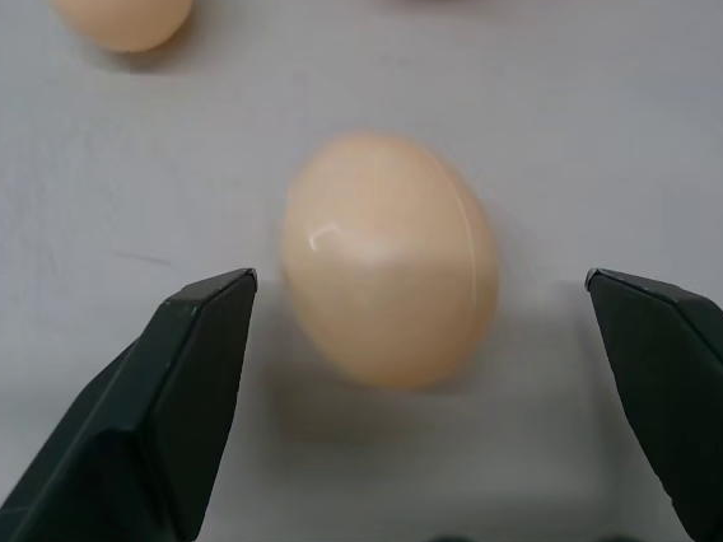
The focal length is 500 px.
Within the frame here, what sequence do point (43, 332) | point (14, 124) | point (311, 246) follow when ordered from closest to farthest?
point (311, 246)
point (43, 332)
point (14, 124)

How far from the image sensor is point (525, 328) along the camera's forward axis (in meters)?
0.103

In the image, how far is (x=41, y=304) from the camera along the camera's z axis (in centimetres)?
11.1

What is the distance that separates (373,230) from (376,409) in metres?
0.036

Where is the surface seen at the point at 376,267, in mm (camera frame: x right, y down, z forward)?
(2, -1, 82)

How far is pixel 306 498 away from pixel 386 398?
0.076 feet

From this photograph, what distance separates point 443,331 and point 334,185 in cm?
3.2

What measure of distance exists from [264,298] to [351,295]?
0.031m

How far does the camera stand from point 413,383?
0.089 meters

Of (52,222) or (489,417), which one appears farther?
(52,222)

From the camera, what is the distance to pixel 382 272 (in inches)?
3.24

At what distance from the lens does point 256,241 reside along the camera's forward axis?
0.114m

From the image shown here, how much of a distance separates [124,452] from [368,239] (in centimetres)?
4.6

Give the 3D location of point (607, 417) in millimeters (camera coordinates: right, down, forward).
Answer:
(48, 29, 96)

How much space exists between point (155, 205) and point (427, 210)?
0.069 meters

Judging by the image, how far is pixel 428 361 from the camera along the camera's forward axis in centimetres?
8.7

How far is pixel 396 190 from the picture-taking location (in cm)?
8.7

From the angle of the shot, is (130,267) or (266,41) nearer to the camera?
(130,267)

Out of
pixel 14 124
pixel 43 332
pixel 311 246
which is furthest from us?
pixel 14 124

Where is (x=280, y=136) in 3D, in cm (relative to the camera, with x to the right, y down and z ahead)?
(-2.0, -3.4, 12.6)

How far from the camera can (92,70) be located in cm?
13.8

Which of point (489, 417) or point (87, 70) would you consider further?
point (87, 70)

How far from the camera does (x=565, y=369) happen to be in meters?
0.100
